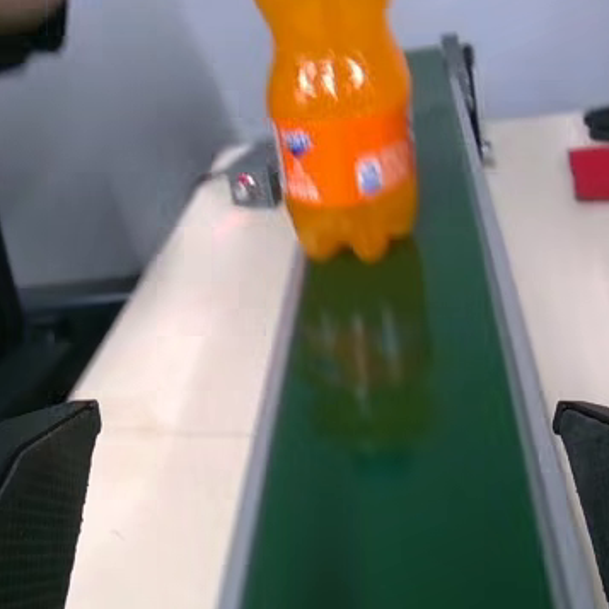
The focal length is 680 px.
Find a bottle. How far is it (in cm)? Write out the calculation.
Pixel: (345, 116)
Edges: (271, 115), (409, 98)
Size in the image = √((409 − 271)² + (115 − 98)²) = 139 px
Real size ≈ 6.0 cm
Distance = focal length × real size ÷ size in the image = 680 × 6.0 ÷ 139 = 29.4 cm
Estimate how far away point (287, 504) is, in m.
0.198
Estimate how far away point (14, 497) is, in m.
0.071
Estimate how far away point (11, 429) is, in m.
0.082
